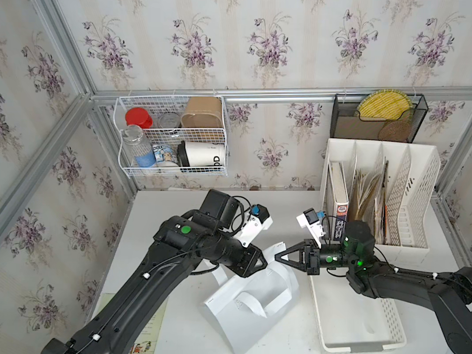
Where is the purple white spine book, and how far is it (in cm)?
(338, 180), 90.8 cm
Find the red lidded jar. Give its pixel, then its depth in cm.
(134, 116), 92.8 cm
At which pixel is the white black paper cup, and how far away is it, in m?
(199, 153), 0.941 m
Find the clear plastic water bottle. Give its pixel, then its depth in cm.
(140, 151), 92.7 cm
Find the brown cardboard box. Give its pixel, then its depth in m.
(202, 111), 0.889 m
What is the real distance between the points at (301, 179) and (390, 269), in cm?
64.8
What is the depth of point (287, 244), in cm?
77.3
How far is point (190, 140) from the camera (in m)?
0.968
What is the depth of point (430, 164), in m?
0.998
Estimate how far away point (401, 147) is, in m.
0.986
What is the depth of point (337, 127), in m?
0.952
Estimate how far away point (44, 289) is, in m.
0.802
